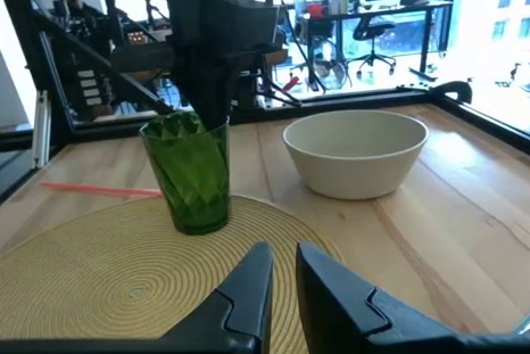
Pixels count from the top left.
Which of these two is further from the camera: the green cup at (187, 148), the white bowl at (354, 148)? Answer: Probably the white bowl.
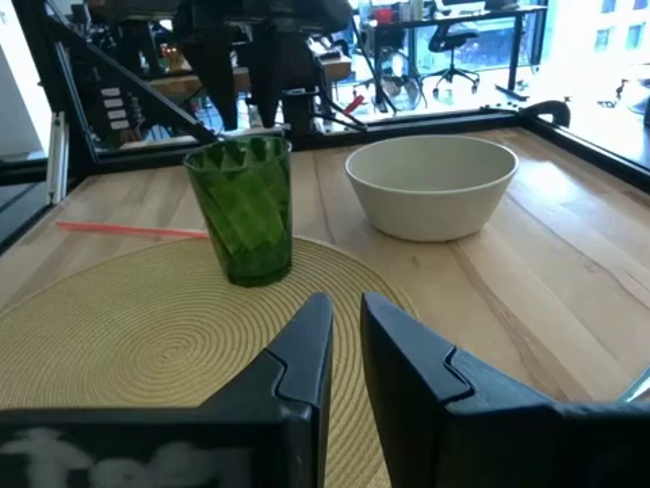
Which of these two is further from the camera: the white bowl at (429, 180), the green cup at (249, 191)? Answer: Probably the white bowl.
